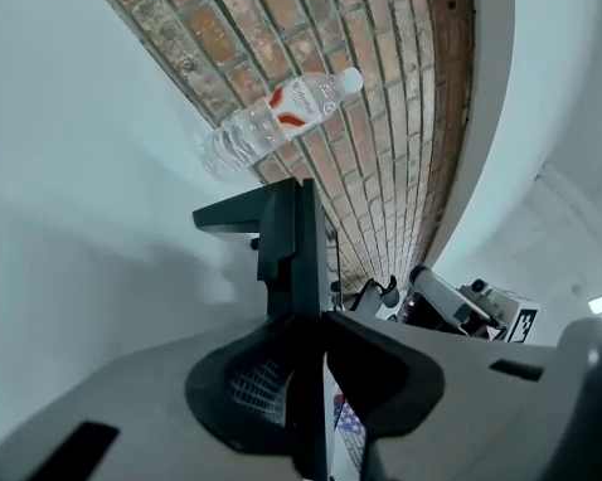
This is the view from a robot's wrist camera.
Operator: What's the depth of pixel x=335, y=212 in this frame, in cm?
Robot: Maybe 62.7 centimeters.
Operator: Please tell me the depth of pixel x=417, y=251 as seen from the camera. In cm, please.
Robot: 136.4 centimeters from the camera.
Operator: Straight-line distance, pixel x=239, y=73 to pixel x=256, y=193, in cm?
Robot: Around 28.2 centimeters.
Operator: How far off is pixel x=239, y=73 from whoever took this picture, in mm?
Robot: 240 millimeters.
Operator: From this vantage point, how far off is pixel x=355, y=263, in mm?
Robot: I'd say 1068 millimeters.
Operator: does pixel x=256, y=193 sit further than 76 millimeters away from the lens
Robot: yes
